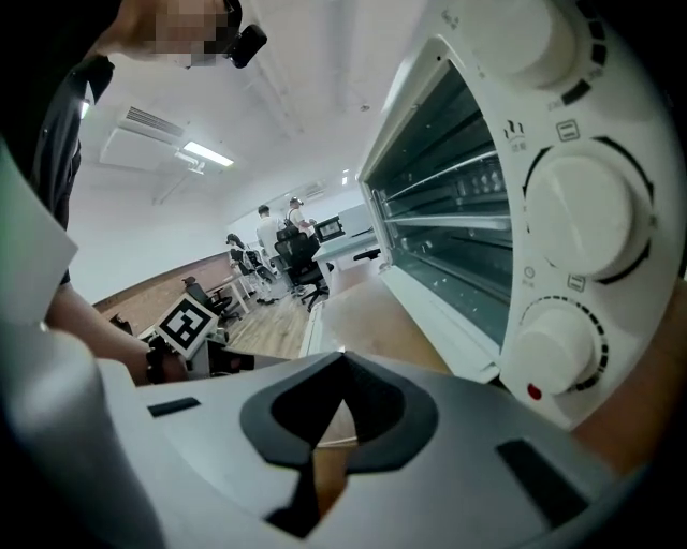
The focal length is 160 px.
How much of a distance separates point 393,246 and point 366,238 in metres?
0.78

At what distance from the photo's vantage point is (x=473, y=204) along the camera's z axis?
27.8cm

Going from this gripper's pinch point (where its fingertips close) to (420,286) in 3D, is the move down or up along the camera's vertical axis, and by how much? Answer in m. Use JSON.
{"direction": "up", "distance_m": 0.027}

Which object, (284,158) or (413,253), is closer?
(413,253)

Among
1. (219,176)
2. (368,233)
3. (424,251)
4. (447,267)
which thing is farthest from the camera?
(219,176)

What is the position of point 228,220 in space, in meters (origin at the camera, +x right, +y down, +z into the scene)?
(-3.099, -1.378, 3.685)

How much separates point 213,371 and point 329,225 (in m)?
1.77

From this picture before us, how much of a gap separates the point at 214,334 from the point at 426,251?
0.44m

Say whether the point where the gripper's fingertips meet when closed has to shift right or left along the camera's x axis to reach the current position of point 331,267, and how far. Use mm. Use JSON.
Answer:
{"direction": "left", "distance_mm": 157}

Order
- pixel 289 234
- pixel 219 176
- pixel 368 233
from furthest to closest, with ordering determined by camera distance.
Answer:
pixel 219 176
pixel 289 234
pixel 368 233

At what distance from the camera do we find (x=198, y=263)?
271.7 centimetres

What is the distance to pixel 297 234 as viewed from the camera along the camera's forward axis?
226.2 cm

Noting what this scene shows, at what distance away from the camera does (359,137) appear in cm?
320.6

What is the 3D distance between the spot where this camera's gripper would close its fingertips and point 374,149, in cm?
23.6

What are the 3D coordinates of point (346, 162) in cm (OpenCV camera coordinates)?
(5.2, -262.6, 345.0)

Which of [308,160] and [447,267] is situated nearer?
[447,267]

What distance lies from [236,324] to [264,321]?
0.74m

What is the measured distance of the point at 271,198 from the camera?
3.62m

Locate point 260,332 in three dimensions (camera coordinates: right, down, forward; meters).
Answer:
(-1.104, 0.809, 1.923)

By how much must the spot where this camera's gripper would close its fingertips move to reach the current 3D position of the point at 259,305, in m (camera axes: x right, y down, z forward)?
(-1.683, 0.613, 2.873)

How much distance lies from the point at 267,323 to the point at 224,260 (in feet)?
8.47

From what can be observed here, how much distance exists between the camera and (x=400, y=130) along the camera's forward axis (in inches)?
4.99

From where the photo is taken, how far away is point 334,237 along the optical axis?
183.5 cm

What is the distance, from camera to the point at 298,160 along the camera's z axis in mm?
3318

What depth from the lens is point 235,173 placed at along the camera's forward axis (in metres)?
3.21

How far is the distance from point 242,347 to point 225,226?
11.585 ft
